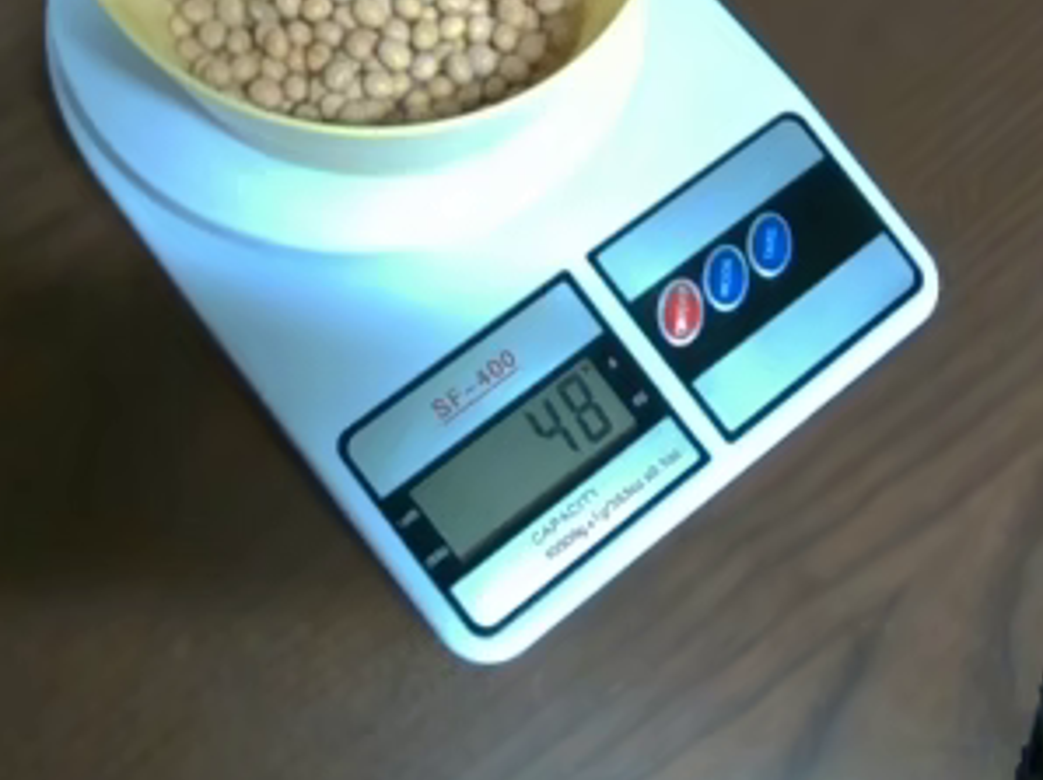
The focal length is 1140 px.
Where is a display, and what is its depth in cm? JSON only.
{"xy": [572, 421], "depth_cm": 26.0}
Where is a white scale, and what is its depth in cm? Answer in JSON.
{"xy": [533, 327], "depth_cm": 26.3}
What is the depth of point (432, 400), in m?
0.256
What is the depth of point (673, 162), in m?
0.277
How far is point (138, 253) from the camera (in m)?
0.283
